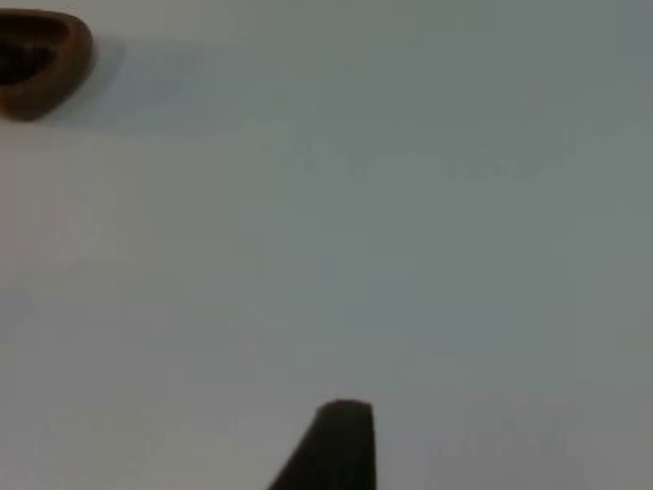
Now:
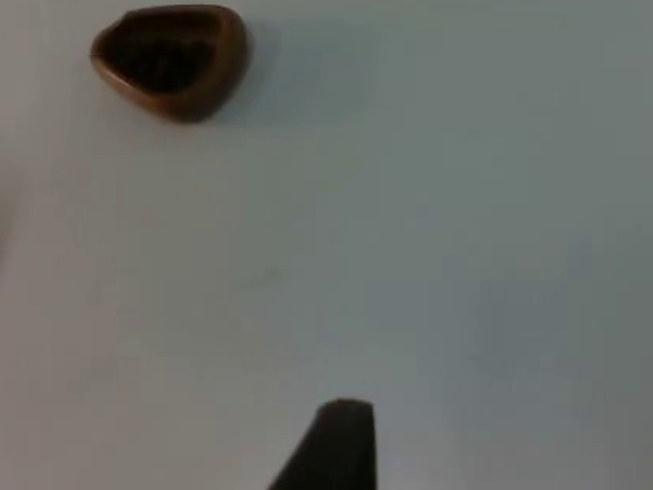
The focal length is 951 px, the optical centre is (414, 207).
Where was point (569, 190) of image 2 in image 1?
[386, 207]
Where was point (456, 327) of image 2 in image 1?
[266, 319]
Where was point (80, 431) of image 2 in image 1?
out of view
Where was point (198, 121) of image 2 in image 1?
[30, 119]
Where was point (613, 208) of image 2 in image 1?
[423, 226]
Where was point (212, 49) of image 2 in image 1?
[53, 55]
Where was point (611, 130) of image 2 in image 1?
[428, 161]
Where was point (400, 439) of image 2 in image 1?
[198, 417]
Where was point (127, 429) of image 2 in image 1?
out of view
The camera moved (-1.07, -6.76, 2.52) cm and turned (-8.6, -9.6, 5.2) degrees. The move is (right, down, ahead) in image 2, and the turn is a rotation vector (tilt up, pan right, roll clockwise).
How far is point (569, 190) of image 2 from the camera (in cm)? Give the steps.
Same point in image 1: (386, 207)
Lens distortion: small
Without the rotation = (386, 207) rotated by (8.6, 9.6, -5.2) degrees = (540, 58)
Parallax in y = 58 - 190 = -132 px
Pixels from centre = 58 - 207 = -149 px
Depth = (focal length * move down - pixels from centre * move ahead) / parallax = (951 * (-6.76) - (-149) * 2.52) / (-132) = (-6428.76 - (-375.48)) / (-132) = -6053.28 / (-132) = 45.9 cm
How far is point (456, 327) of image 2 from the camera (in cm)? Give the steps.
Same point in image 1: (266, 319)
Lens distortion: small
Without the rotation = (266, 319) rotated by (8.6, 9.6, -5.2) degrees = (431, 181)
Parallax in y = 181 - 327 = -146 px
Pixels from centre = 181 - 207 = -26 px
Depth = (focal length * move down - pixels from centre * move ahead) / parallax = (951 * (-6.76) - (-26) * 2.52) / (-146) = (-6428.76 - (-65.52)) / (-146) = -6363.24 / (-146) = 43.6 cm
